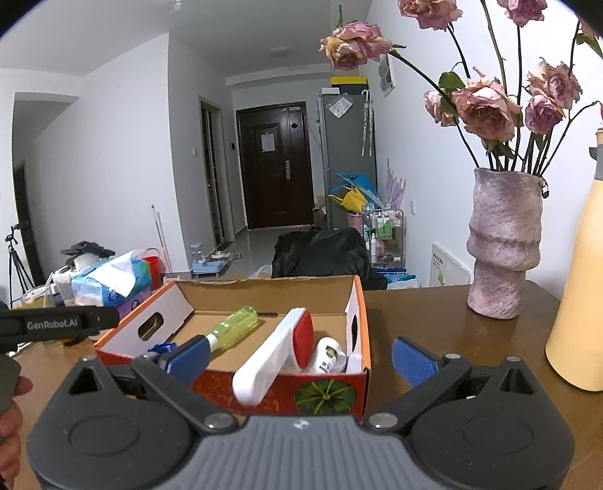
Input: please estimate depth for point (x=541, y=312)
I need it in feet.
Output: 1.2 feet
Input: Check whether the distance from the camera to the small white bottle at (x=328, y=354) is below 0.4 feet. Yes or no?
Output: No
Input: Figure out whether point (x=426, y=363) or point (x=237, y=158) is nearer the camera.
Output: Point (x=426, y=363)
Input: What's the extra depth of point (x=231, y=43) beyond point (x=476, y=349)? I need it in feet.
Output: 7.2 feet
Input: What's the distance between point (x=231, y=43) and the small white bottle at (x=328, y=354)? I need it in feet.
Output: 12.3 feet
Input: distance from camera to point (x=178, y=150)? I need it in feet.
Output: 8.2 feet
